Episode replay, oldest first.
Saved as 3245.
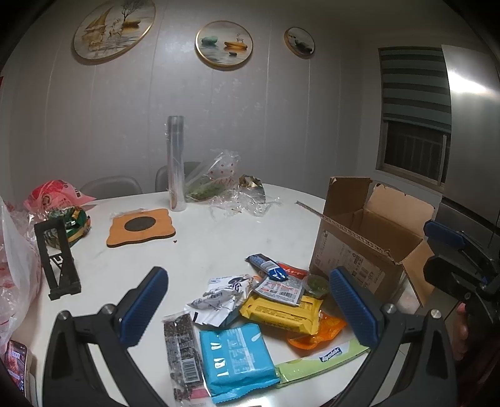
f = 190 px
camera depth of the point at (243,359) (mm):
147
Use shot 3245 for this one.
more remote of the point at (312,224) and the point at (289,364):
point at (312,224)
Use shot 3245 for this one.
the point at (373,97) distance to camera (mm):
1413
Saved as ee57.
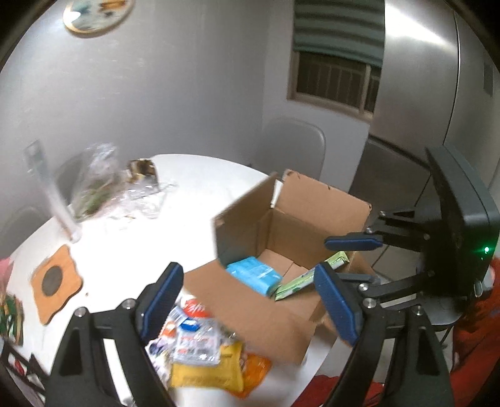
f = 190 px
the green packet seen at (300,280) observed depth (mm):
283
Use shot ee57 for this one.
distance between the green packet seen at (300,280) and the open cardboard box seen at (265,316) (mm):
134
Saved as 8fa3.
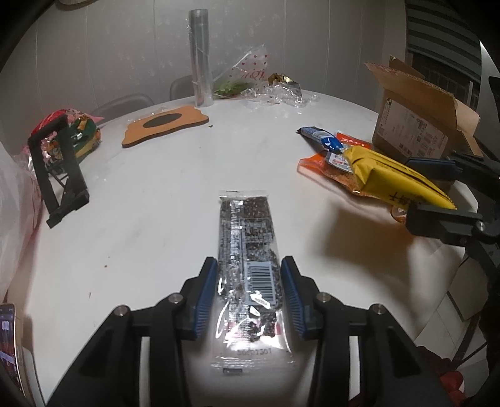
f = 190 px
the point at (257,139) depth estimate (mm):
281
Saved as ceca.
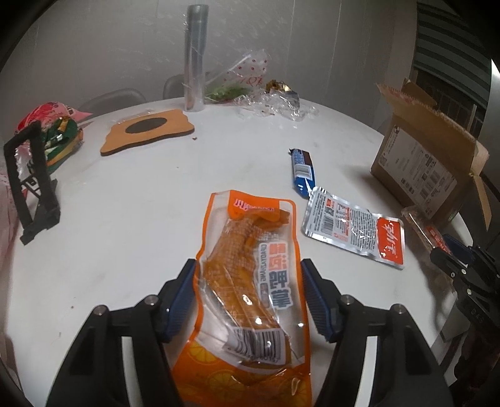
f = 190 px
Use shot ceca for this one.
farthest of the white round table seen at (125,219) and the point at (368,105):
point at (368,105)
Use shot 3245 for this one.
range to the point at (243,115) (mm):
1180
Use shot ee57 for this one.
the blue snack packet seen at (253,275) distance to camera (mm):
262
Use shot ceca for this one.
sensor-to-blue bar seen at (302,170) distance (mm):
223
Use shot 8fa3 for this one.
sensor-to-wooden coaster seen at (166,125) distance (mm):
333
